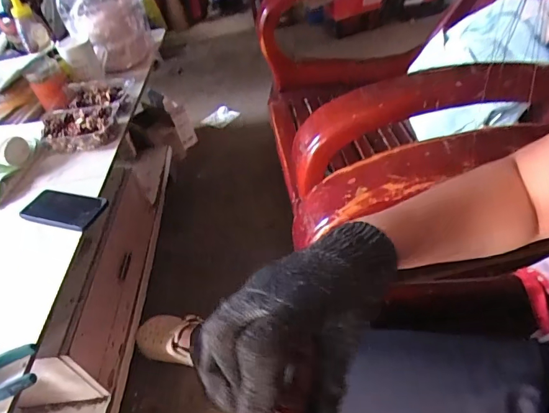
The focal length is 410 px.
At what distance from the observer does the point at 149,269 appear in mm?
1015

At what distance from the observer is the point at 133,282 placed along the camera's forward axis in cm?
93.4

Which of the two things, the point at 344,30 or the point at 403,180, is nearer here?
the point at 403,180

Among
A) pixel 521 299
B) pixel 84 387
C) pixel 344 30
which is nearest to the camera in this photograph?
pixel 521 299

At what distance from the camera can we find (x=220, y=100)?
1647mm

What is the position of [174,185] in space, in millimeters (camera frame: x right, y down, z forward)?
(-303, -63, 1251)

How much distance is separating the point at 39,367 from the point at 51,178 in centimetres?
34.4

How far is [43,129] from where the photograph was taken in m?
0.84

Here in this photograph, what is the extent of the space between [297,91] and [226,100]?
572 mm

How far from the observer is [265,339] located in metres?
0.22

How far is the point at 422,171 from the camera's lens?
46.7 centimetres

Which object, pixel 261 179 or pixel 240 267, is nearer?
pixel 240 267

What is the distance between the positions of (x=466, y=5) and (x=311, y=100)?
21.72 inches

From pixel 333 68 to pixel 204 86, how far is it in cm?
65.7

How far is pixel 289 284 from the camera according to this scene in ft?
0.82

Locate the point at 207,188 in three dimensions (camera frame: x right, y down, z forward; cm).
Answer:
(-20.9, -5.5, 127.6)

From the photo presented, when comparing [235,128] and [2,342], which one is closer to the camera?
[2,342]

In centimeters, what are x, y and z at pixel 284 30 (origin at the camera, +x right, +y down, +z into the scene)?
(4.8, -87.7, 205.9)

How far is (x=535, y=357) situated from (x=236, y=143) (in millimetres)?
1132

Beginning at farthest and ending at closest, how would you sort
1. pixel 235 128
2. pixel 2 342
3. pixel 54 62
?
pixel 235 128, pixel 54 62, pixel 2 342

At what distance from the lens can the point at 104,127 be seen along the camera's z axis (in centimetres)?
81.4

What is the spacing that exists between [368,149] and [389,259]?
61.5cm

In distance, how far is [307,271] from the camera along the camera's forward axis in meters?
0.26
